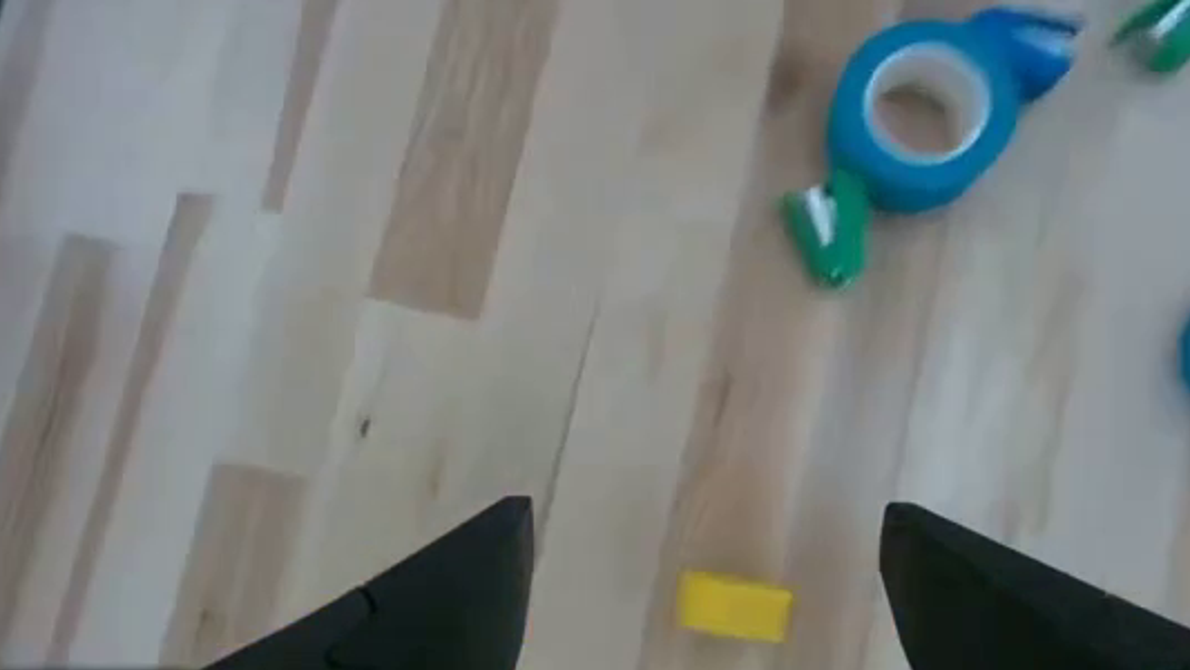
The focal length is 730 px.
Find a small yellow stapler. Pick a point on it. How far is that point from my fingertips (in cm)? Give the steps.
Where the fingertips would meet: at (711, 528), depth ≈ 10.9 cm
Small yellow stapler: at (731, 604), depth ≈ 24.5 cm
Forward = object depth − fingertip depth = 24.5 − 10.9 = 13.6 cm
Right of the fingertips ≈ 2.0 cm
Down from the fingertips ≈ 4.9 cm
Straight-line distance = √(forward² + right² + down²) = √(13.6² + 2.0² + 4.9²) = 14.6 cm
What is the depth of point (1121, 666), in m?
0.06
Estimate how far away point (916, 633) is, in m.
0.10
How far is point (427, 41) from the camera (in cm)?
28.9
